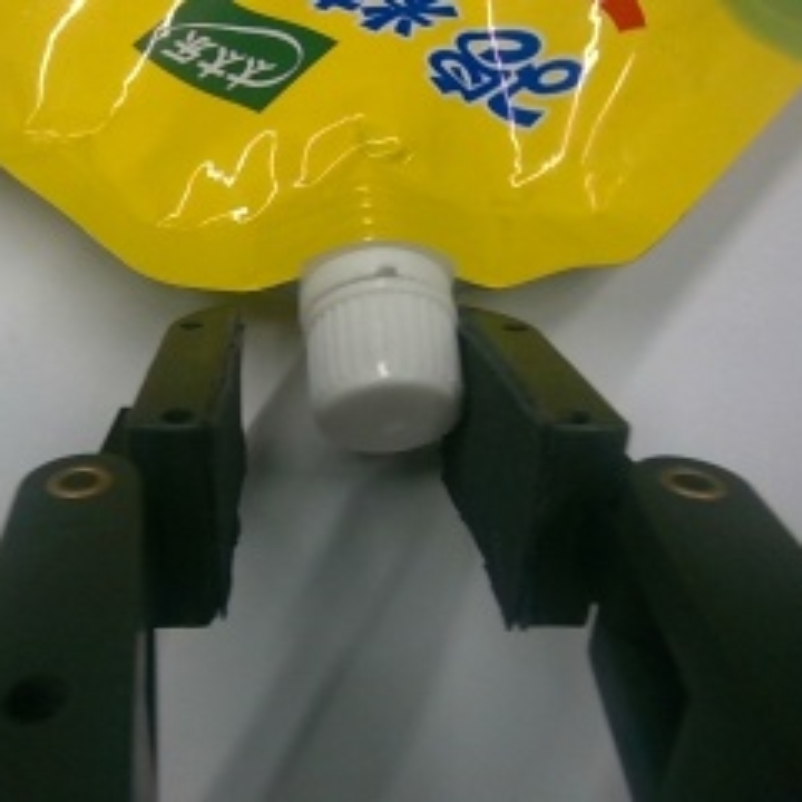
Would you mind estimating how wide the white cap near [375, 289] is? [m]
0.018 meters

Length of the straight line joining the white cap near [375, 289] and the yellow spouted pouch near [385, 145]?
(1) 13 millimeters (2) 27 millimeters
2

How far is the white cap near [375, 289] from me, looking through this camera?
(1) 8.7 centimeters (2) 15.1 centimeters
1

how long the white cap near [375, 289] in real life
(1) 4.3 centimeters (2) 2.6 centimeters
2

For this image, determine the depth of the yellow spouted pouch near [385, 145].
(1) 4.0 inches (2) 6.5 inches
1

